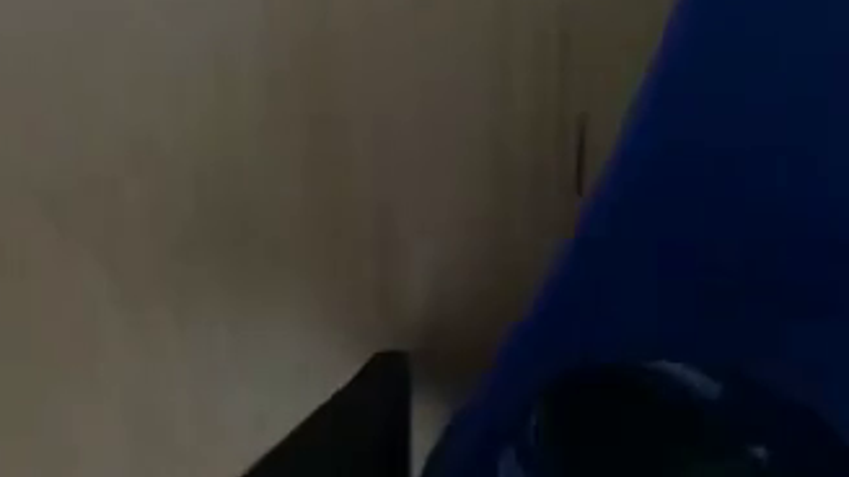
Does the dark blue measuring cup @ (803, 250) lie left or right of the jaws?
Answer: Looks like right.
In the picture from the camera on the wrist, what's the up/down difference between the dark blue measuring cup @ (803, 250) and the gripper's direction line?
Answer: Estimate: 2.6cm up.
